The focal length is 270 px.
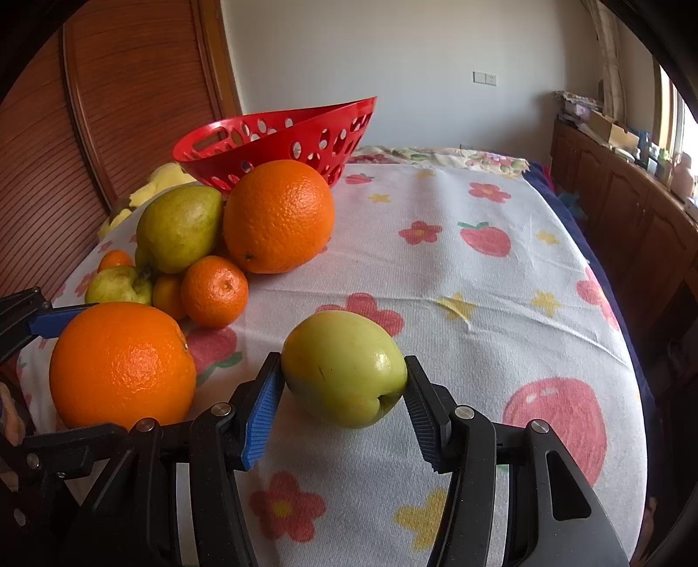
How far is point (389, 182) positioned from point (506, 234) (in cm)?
15.1

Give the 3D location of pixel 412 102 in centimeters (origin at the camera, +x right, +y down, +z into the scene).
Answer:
(50.9, -134.7, 155.6)

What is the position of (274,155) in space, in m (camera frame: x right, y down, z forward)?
(-0.053, -0.105, 0.188)

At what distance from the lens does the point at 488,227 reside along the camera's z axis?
21.8 centimetres

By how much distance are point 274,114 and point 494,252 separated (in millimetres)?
356

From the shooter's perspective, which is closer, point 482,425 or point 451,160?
point 482,425

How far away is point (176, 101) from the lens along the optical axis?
2.468ft

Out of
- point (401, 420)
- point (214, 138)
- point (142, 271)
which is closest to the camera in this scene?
point (401, 420)

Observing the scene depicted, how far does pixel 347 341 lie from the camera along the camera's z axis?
0.318 feet

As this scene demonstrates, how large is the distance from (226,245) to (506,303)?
189mm

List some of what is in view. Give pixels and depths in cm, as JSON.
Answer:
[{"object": "green apple", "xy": [343, 369], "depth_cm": 9.2}, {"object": "flowered cloth", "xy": [480, 271], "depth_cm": 17.8}]

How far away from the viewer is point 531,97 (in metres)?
1.18

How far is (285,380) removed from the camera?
108mm

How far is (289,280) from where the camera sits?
0.640 ft

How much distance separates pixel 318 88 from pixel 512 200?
2025mm

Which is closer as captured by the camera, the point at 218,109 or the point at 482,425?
the point at 482,425

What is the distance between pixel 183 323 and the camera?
174mm

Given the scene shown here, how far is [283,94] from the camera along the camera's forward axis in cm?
171.3
